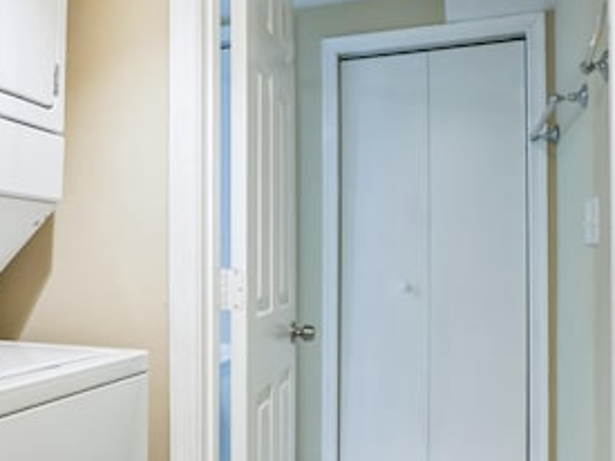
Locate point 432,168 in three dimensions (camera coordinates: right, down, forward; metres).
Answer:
(0.52, -0.26, 3.13)

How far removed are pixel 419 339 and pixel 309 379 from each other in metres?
0.53

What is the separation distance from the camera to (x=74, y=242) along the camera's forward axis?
4.90ft

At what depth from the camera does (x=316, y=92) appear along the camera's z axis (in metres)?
3.23

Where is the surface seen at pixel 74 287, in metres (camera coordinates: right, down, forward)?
(-0.56, 0.14, 1.48)

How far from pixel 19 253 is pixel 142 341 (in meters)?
0.40

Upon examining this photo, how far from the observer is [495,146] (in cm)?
307

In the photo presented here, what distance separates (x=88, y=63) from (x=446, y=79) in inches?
77.7

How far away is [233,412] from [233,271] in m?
0.34

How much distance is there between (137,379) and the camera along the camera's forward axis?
47.4 inches

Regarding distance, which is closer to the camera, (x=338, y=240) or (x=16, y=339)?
(x=16, y=339)

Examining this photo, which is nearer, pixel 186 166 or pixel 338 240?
pixel 186 166

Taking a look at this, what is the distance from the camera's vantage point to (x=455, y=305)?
3075mm

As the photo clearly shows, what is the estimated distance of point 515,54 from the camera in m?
3.09

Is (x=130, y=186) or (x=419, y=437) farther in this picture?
(x=419, y=437)

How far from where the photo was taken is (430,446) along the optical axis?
9.98 ft

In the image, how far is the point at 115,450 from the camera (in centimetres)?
110

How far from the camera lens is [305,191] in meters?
3.24

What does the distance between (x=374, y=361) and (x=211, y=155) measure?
1894 millimetres

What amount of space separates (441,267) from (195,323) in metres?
1.86

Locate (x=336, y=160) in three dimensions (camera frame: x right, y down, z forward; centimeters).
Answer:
(11, -32, 317)
